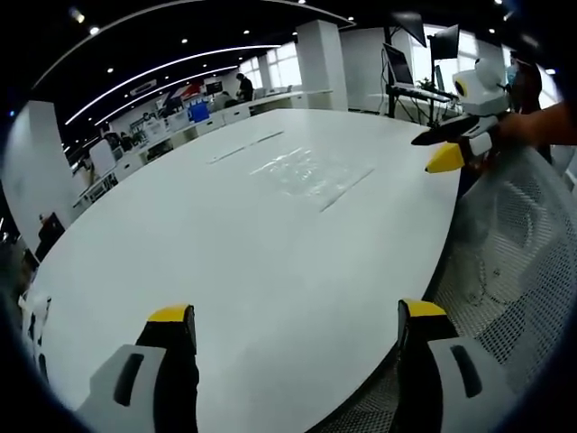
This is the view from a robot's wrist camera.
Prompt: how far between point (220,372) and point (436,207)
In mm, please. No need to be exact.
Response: About 355 millimetres, straight-line.

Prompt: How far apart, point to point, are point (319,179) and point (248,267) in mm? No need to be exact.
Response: Around 211 millimetres, point to point.

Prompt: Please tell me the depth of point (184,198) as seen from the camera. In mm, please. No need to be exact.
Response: 382 millimetres.

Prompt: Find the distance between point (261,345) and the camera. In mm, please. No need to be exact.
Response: Estimated at 143 millimetres.

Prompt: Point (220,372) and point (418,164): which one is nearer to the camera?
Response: Point (220,372) is closest.

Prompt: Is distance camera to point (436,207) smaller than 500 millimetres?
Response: yes

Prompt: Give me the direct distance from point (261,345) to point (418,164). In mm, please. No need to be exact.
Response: They're about 442 millimetres apart.

